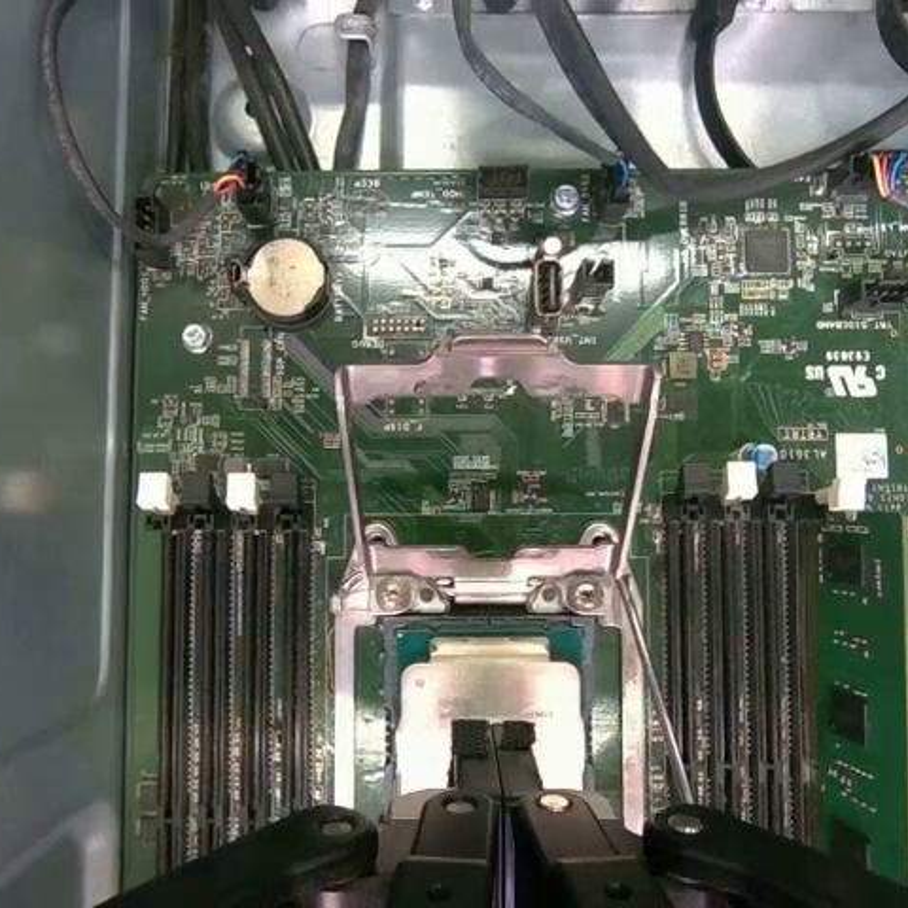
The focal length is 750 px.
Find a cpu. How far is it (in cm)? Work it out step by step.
Position in the image: (485, 666)
Edge pixels: (397, 717), (580, 713)
Size in the image = sqrt((580 - 397)^2 + (717 - 713)^2) = 183 px
Actual size: about 4.3 cm
Depth = focal length * actual size / size in the image = 750 * 4.3 / 183 = 17.6 cm
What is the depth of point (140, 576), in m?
0.186
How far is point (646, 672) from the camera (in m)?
0.183
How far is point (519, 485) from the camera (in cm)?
18.8
